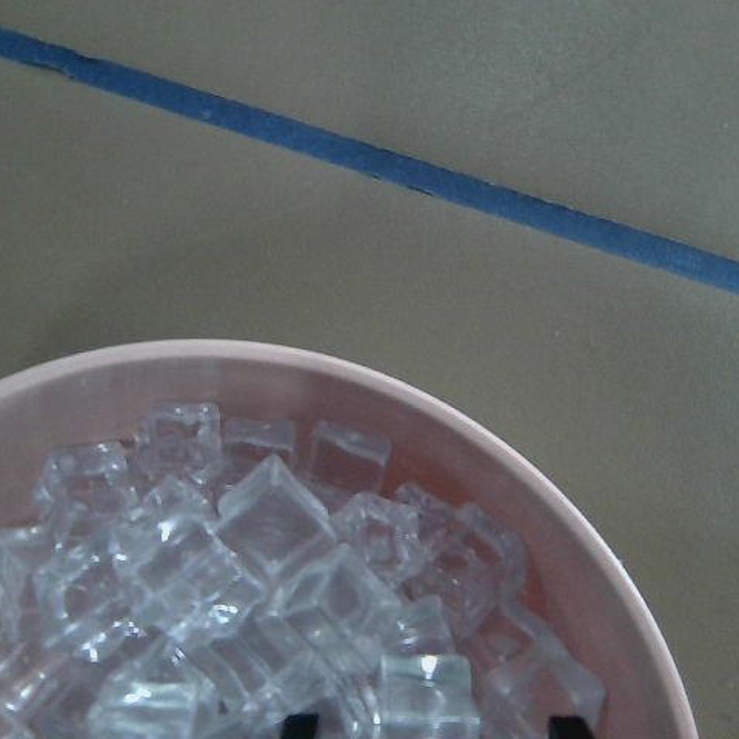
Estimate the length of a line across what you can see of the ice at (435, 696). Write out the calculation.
Actual span ≈ 2.0 cm
Edges: (381, 696), (471, 696)
Span in the image = 471 − 381 = 90 px
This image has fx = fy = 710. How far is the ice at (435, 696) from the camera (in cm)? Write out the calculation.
Distance = focal length × actual span / span in the image = 710 × 2.0 / 90 = 15.8 cm
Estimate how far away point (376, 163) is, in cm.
24.1
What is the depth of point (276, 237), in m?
0.24
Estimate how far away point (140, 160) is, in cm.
24.3
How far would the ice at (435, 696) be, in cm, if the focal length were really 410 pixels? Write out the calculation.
Distance = focal length × actual span / span in the image = 410 × 2.0 / 90 = 9.1 cm
